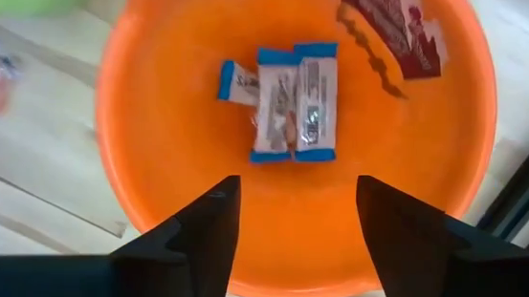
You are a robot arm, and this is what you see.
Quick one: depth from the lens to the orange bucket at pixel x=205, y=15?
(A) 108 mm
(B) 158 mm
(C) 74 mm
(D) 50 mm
(B)

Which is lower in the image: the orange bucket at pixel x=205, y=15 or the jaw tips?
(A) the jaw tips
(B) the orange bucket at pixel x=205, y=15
(A)

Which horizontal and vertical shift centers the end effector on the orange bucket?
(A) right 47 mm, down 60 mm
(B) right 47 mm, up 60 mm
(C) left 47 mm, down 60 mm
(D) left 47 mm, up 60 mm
(D)

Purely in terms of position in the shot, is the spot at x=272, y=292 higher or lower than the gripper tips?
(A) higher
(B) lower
(B)

